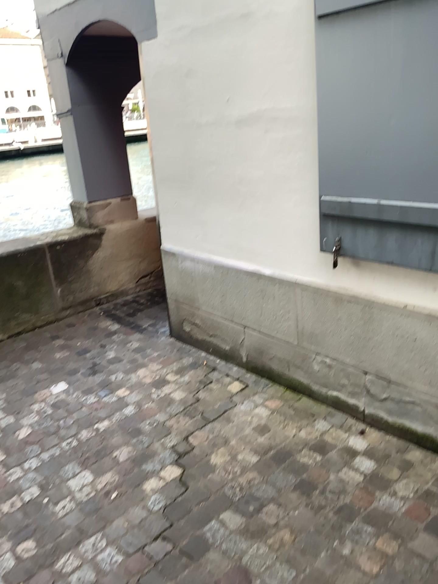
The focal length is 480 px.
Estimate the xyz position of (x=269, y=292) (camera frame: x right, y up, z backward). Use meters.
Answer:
(0.29, -0.04, -2.71)

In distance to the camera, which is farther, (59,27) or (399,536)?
(59,27)

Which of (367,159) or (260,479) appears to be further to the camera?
(260,479)

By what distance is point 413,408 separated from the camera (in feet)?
7.17

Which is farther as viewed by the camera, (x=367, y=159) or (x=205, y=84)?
(x=205, y=84)

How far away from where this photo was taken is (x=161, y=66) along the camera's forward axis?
2.95m

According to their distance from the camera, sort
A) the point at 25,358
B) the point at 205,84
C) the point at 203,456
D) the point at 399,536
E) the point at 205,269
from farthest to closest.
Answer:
the point at 25,358
the point at 205,269
the point at 205,84
the point at 203,456
the point at 399,536

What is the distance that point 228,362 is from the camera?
3150mm

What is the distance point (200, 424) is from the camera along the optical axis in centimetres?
253

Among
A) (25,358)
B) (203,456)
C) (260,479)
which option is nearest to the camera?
(260,479)

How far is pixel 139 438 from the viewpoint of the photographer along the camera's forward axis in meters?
2.48

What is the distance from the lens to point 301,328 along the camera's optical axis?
2602mm

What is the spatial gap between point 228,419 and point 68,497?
85 centimetres

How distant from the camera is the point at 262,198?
2584mm

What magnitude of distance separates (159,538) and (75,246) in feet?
9.16

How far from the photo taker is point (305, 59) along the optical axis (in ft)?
6.97

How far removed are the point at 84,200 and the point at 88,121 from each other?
678 mm

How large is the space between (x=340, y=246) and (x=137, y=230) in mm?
2633

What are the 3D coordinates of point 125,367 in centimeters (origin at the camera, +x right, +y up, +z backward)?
(-62, -55, -324)

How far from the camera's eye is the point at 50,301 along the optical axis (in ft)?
13.3

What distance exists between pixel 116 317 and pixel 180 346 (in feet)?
2.83

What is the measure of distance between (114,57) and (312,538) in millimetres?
3752

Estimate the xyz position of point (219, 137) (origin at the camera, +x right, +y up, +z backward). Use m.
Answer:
(0.01, 0.83, -2.71)
